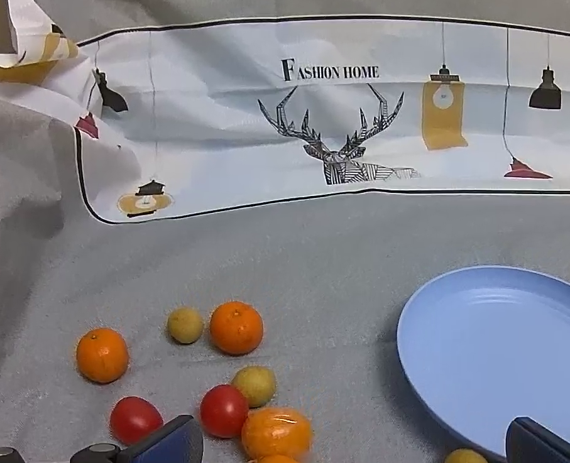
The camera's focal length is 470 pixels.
Is the point at [417, 116] at a shallower depth than the point at [474, 271]? True or false?
Answer:
false
Do you think the point at [410, 161] or the point at [49, 388] is closer to the camera?
Answer:
the point at [49, 388]
Tell me the distance between the point at [49, 388] and the point at [410, 161].
Answer:
48.4 cm
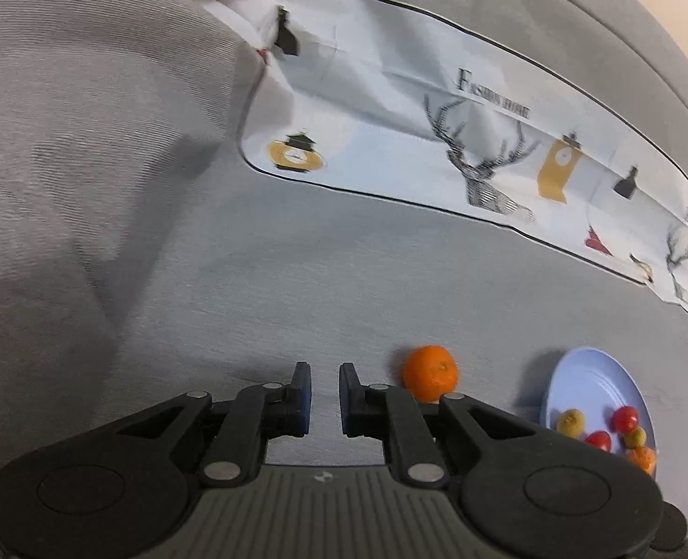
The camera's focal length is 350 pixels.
Is the point at [348, 130] at a shallower depth than the point at [104, 404]? True or false?
Answer:
false
Do you think the point at [487, 113] or the point at [310, 239] is closer to the camera?
Answer:
the point at [310, 239]
Tell me the distance between the point at [564, 140] and the point at [348, 130].
Answer:
32.9 cm
